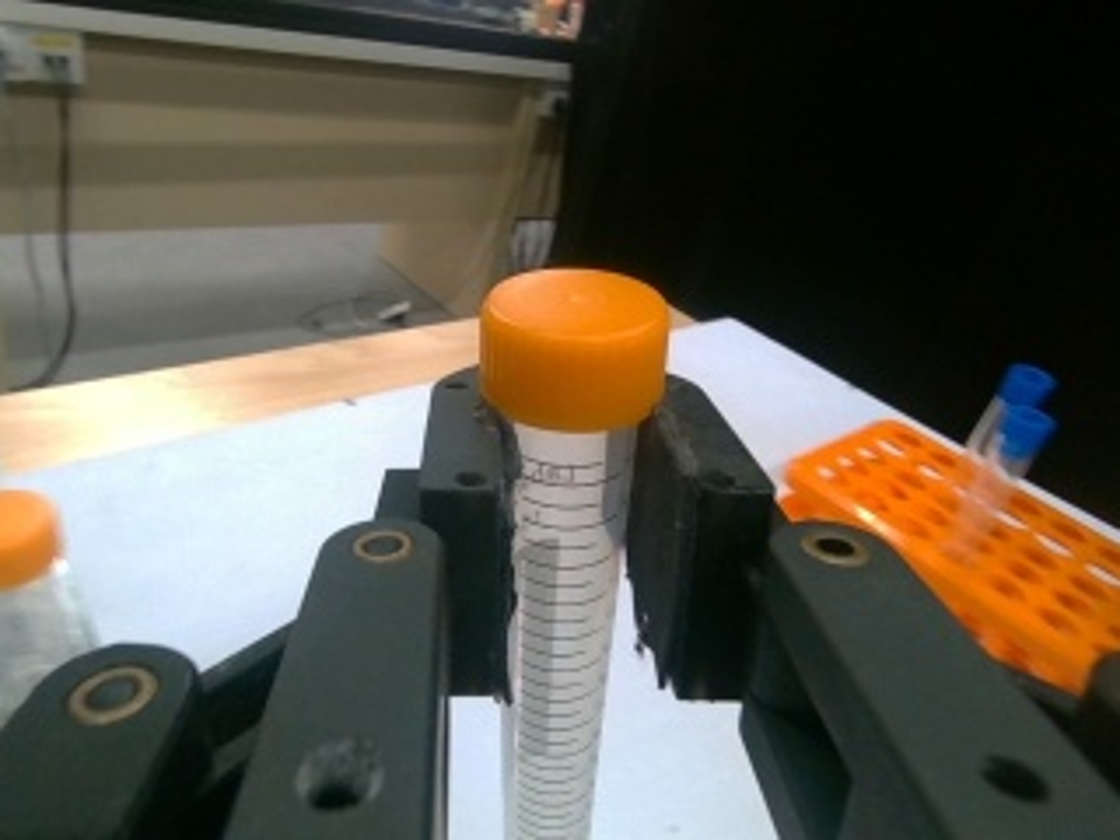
Q1. If the orange cap at pixel 572,358 is the reference, is the orange rack at pixel 1058,596 closer to the camera or farther away?
A1. Farther

Q2. Which side of the image would the orange cap at pixel 572,358 move toward on its way to the orange rack at pixel 1058,596, the left or the right?
A2. Right

Q3. Is the width of the orange cap at pixel 572,358 greater than 1.3 inches? (Y/N)
A3. N

Q4. The orange cap at pixel 572,358 remains still. In the picture, must the orange rack at pixel 1058,596 travel down or up to get to it?
A4. Up

